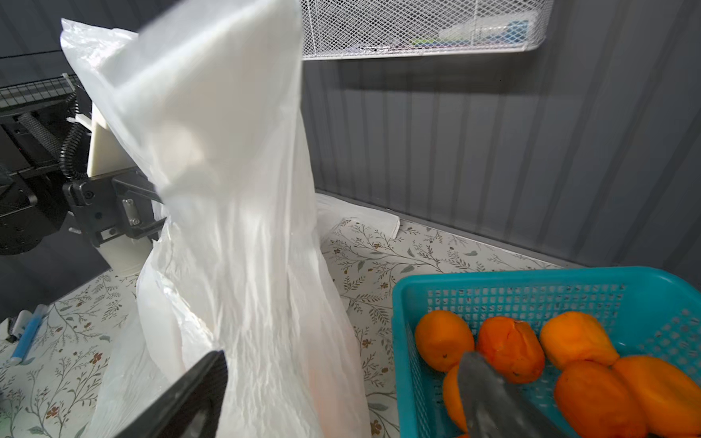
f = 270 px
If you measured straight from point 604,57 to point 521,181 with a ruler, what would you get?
7.7 inches
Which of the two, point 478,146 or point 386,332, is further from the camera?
point 478,146
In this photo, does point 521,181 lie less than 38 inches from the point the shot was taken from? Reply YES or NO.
YES
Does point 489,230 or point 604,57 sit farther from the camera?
point 489,230
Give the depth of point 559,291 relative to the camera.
14.2 inches
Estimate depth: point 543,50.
15.4 inches
